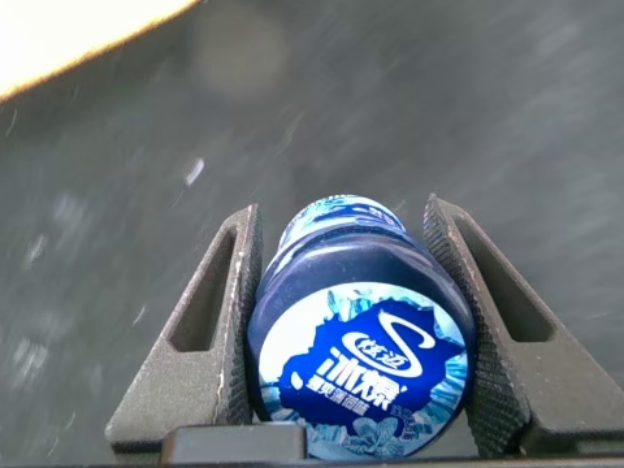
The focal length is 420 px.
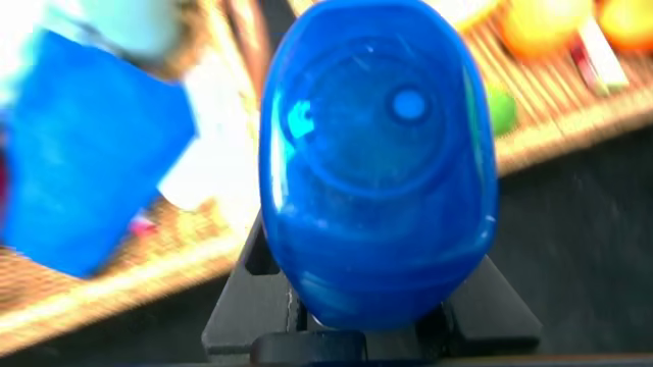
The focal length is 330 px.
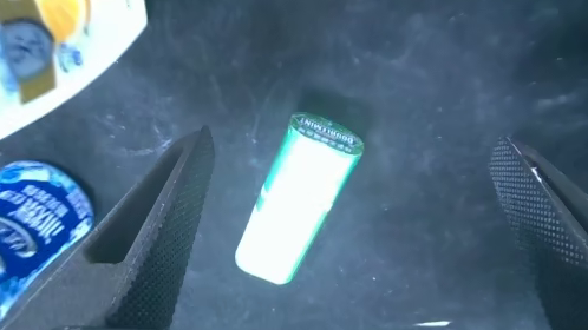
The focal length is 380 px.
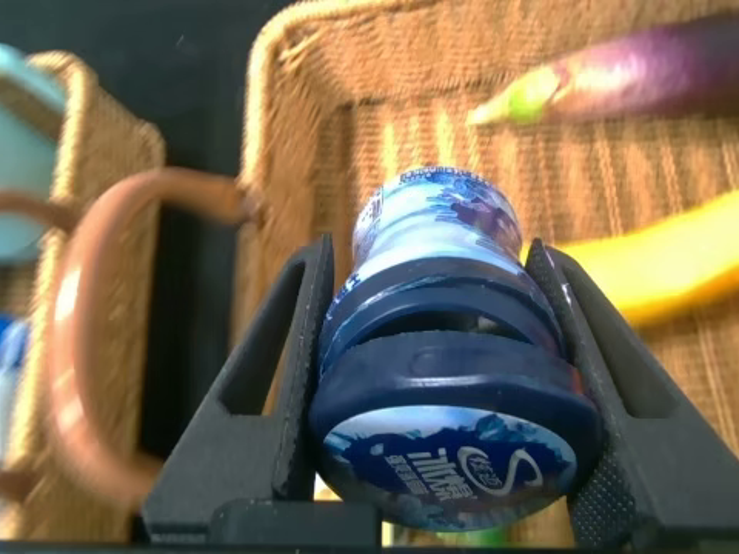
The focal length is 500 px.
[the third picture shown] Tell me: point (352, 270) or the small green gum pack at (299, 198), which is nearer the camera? small green gum pack at (299, 198)
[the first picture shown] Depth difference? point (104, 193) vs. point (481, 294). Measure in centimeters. 10.5
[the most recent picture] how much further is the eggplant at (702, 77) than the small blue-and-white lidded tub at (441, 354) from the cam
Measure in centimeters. 13.2
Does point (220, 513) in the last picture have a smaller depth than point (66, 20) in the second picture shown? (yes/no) yes
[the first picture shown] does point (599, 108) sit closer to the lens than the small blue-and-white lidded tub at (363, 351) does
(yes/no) no
